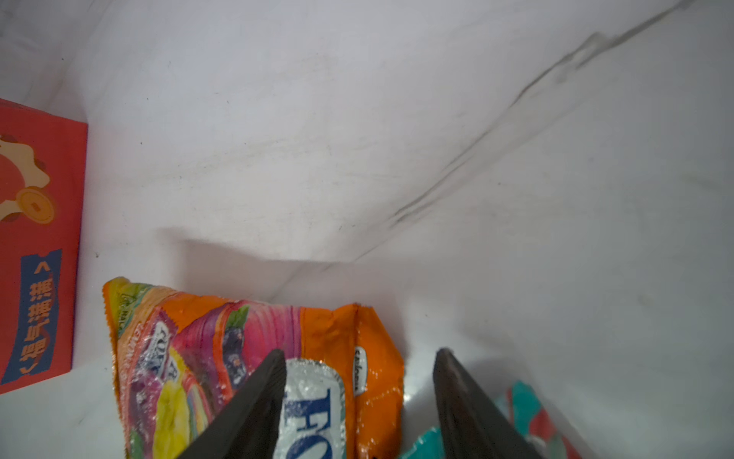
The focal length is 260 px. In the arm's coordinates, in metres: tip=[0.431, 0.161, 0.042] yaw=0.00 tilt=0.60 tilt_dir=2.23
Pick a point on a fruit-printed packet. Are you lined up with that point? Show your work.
Fruit-printed packet: pixel (189, 343)
Going straight down, the gripper lands at: (368, 344)
Offset right in the image ≈ -0.082 m
Offset up in the image ≈ -0.006 m
Image right, in the arm's axes = (cos(yaw), sin(yaw)) = (cos(0.00), sin(0.00)) = (1.000, 0.000)
Image up, in the arm's axes = (-sin(yaw), cos(yaw)) = (0.000, 1.000)
Move = offset right * image right + offset up * image up = -0.082 * (1.000, 0.000) + (-0.006) * (0.000, 1.000) = (-0.082, -0.006) m
Target = tip + move = (0.431, 0.161) + (-0.082, -0.006) = (0.349, 0.155) m
Length of the move = sqrt((-0.082)^2 + (-0.006)^2) = 0.082 m
Lined up (within 0.02 m)? 0.082 >= 0.02, so no
